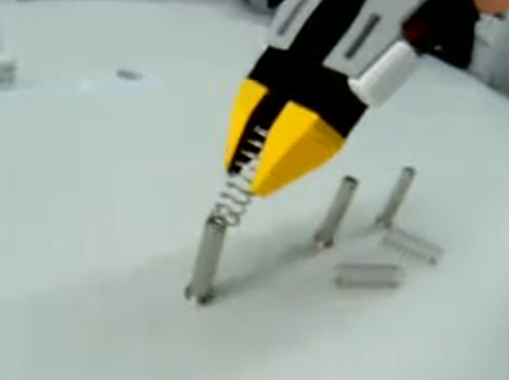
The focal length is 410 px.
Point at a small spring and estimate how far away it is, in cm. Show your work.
Location: (242, 176)
Opposite edges: (224, 223), (265, 128)
Span in pixels = sqrt((265 - 224)**2 + (223 - 128)**2) = 103 px
Real span ~ 5.2 cm
Depth = focal length * real span / span in pixels = 410 * 5.2 / 103 = 20.7 cm
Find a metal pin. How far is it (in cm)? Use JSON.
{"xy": [328, 228], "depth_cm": 30.0}
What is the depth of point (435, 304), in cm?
28.5
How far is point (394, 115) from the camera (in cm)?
64.7
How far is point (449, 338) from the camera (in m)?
0.259
